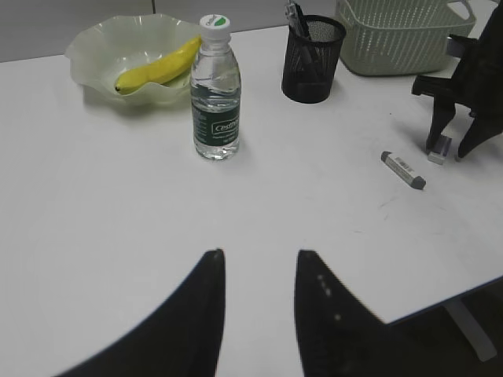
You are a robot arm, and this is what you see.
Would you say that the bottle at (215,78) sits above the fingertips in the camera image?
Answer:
Yes.
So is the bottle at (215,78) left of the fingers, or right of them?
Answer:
Confirmed: left.
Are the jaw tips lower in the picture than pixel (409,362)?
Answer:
No.
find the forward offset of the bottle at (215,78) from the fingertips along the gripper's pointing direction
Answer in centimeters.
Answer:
Approximately 32.4 centimeters.
